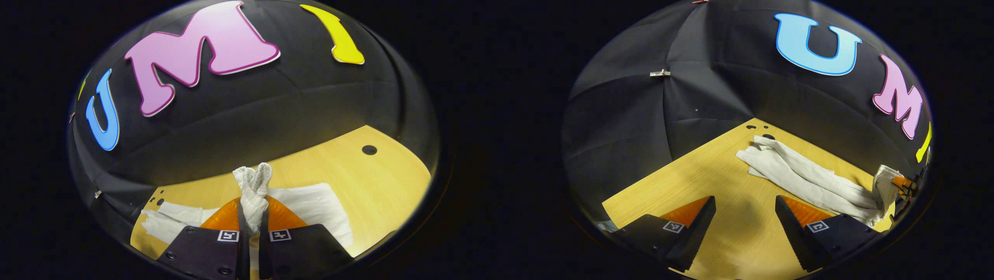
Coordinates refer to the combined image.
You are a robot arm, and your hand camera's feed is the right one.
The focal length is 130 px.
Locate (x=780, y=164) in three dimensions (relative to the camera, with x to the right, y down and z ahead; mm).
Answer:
(101, 72, 346)

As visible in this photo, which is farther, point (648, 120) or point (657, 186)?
point (648, 120)

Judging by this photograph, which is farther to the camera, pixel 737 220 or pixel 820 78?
pixel 820 78

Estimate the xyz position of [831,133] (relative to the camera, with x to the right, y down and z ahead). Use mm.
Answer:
(368, -41, 435)

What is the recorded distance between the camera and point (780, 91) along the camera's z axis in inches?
17.63

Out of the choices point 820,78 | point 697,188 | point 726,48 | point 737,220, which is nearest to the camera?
point 737,220

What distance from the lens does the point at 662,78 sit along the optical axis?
15.19 inches

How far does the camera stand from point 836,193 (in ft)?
0.887

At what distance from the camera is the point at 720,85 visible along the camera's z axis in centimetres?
53.5

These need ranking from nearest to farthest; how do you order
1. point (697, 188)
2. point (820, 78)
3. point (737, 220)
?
point (737, 220), point (697, 188), point (820, 78)

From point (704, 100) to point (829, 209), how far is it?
70.7cm

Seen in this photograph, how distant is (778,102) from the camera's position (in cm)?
49.1

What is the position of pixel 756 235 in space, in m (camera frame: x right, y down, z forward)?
(0.021, 0.205, 0.176)

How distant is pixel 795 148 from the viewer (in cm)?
47.9

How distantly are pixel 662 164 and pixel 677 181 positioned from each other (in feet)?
1.482

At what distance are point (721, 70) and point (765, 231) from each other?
0.681 m

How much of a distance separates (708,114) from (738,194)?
1.655 feet

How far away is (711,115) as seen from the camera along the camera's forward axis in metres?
0.629

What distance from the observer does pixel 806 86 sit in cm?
37.0

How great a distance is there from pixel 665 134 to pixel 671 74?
0.332 metres

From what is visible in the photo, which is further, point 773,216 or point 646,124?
point 646,124

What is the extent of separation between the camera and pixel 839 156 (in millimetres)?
478

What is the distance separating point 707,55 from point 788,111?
0.486 meters
